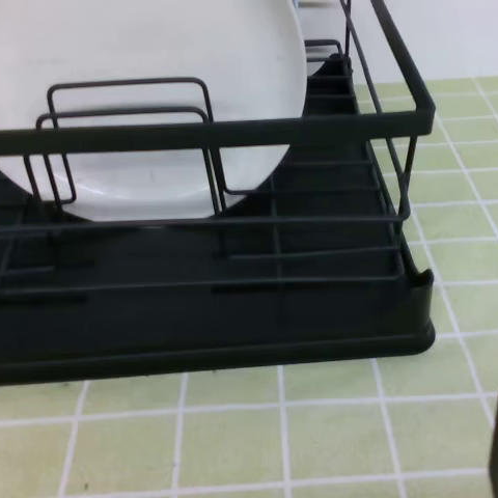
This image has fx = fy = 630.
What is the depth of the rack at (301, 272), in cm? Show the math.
Real size: about 15.5 cm
Edges: (185, 77), (207, 368)
Apparent size = sqrt((207 - 185)^2 + (368 - 77)^2) = 292 px
Distance = focal length * real size / apparent size = 630 * 15.5 / 292 = 33.4 cm
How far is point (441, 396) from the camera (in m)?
0.305
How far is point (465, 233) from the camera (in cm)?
40.6
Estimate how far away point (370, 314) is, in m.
0.340
